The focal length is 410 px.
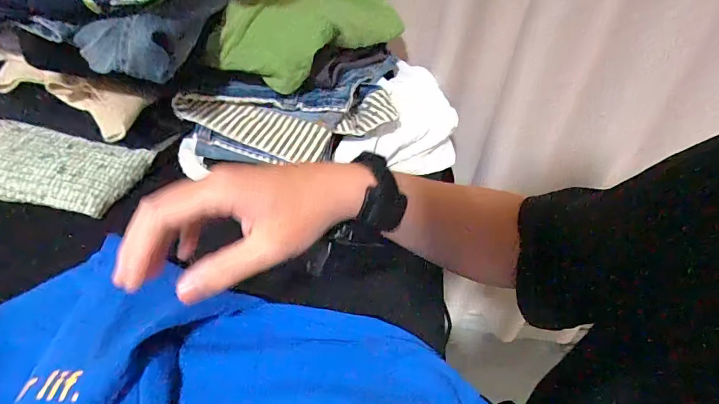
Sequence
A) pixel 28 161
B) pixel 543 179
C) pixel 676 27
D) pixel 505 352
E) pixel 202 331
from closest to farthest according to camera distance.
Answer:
pixel 202 331, pixel 28 161, pixel 676 27, pixel 543 179, pixel 505 352

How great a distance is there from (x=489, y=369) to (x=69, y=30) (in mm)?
1058

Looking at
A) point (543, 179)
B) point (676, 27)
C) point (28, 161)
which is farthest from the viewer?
point (543, 179)

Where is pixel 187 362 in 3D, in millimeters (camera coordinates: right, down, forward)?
(-142, 132, 339)

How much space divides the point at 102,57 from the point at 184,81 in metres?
0.113

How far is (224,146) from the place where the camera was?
0.479m

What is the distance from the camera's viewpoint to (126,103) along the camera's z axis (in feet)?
1.523

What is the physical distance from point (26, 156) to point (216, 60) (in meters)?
0.236

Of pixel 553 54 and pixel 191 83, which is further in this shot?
pixel 553 54

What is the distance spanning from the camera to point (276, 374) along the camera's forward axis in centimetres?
35.5

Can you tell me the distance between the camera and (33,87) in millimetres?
478

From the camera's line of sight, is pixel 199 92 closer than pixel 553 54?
Yes

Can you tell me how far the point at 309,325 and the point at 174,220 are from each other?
183mm

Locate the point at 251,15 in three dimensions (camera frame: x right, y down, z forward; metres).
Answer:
(-0.116, -0.200, 0.446)

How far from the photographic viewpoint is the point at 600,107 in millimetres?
748

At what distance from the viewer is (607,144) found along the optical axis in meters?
0.790

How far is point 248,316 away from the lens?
371 mm

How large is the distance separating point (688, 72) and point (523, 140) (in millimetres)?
283

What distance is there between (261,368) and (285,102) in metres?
0.295

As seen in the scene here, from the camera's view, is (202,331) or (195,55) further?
(195,55)

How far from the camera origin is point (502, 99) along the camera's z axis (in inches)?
29.43

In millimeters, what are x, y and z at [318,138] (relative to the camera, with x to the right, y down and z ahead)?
(-47, -73, 477)

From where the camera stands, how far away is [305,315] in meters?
0.382
